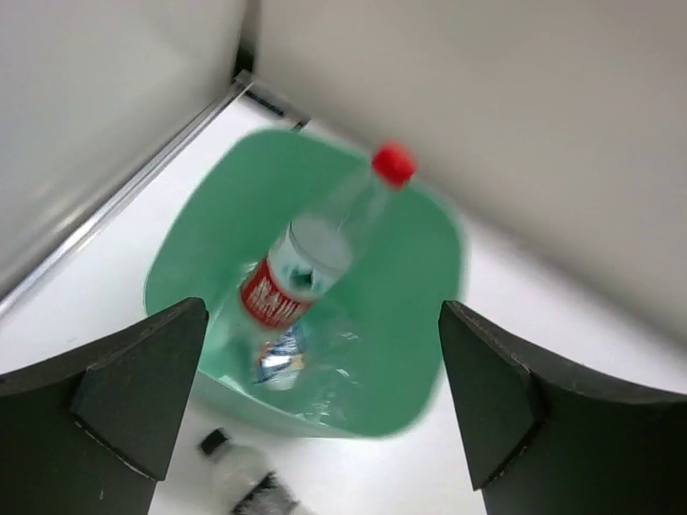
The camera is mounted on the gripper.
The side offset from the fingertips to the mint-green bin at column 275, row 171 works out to 4.8 cm left.
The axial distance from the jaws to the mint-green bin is 21.0 cm.
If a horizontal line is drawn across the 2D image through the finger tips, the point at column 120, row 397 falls below it.
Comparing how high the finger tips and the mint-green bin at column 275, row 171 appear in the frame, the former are lower.
